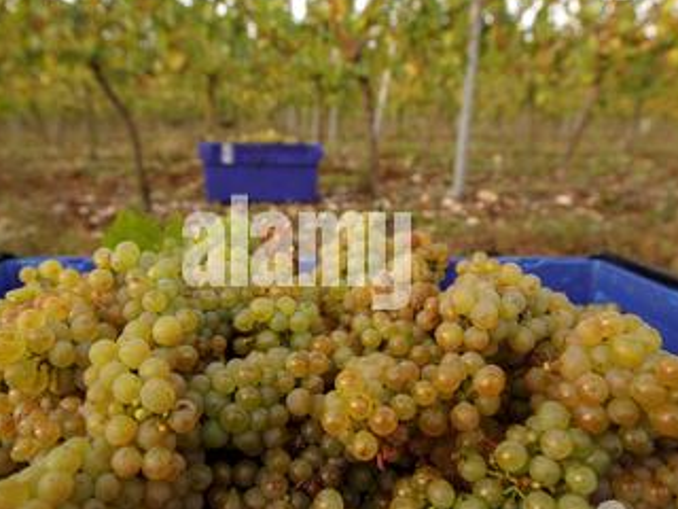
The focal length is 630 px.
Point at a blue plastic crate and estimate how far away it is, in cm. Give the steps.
Pixel: (261, 170)
Edge pixels: (204, 168), (316, 172)
Size in pixels = sqrt((316 - 204)**2 + (172 - 168)**2) = 112 px
Actual size ~ 53.0 cm
Depth = focal length * actual size / size in pixels = 630 * 53.0 / 112 = 298.1 cm
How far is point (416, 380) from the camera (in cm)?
70.0
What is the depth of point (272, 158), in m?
2.918
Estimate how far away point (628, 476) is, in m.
0.680
